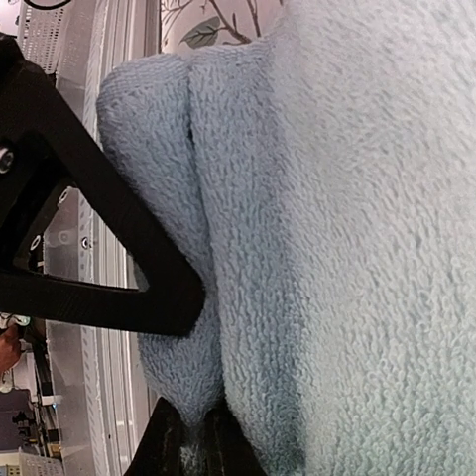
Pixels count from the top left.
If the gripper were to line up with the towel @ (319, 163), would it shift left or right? right
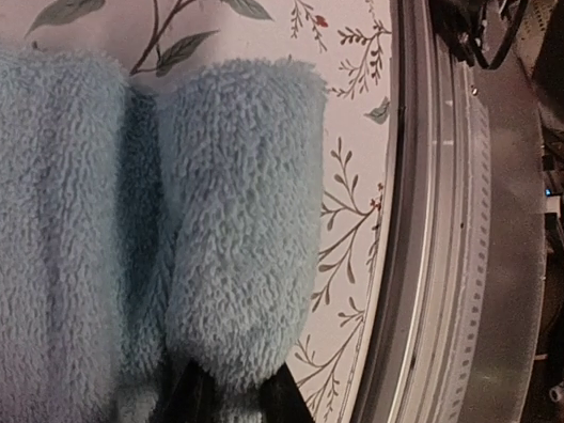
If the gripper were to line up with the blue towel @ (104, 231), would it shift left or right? left
